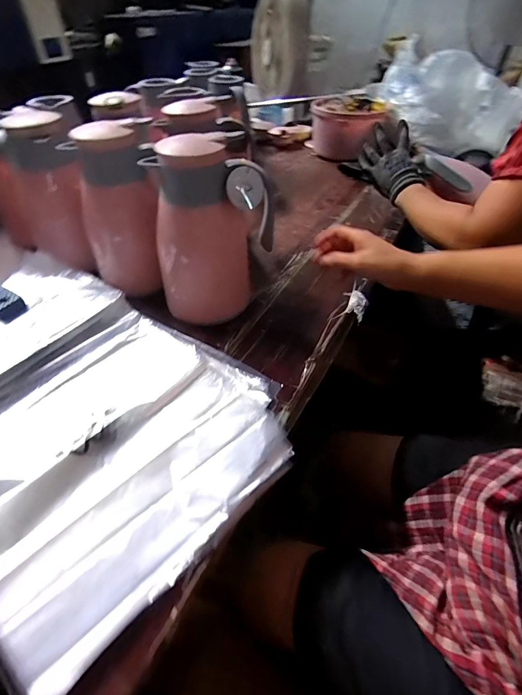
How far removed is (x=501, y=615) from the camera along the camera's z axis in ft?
1.21

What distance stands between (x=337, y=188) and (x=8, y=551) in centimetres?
97.0

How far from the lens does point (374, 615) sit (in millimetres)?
400

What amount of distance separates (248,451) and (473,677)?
27.9 cm

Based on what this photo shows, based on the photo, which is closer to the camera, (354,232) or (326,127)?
(354,232)

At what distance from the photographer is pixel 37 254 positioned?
0.62 meters

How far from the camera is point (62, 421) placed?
0.43 meters

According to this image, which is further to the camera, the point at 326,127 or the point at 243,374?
the point at 326,127

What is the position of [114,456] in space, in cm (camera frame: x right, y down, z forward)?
(-16.2, 11.7, 39.3)

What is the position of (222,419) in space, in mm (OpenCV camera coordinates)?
(-48, 86, 438)

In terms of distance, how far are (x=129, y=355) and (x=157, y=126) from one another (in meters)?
0.37

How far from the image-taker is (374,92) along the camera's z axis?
110.0cm

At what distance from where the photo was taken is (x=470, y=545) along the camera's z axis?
0.41m

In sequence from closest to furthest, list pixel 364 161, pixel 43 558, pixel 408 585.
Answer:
1. pixel 43 558
2. pixel 408 585
3. pixel 364 161

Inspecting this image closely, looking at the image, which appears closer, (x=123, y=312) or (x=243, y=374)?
(x=243, y=374)

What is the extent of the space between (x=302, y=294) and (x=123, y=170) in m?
0.35

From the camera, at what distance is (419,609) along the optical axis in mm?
388

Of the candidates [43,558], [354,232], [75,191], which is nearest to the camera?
[43,558]

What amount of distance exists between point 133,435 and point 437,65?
1334 mm

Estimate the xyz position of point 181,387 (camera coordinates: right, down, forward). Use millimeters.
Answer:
(-103, 50, 460)

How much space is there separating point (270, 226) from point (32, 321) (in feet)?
1.30

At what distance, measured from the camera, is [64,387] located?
46.3 centimetres

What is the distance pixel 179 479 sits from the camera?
38.5 cm
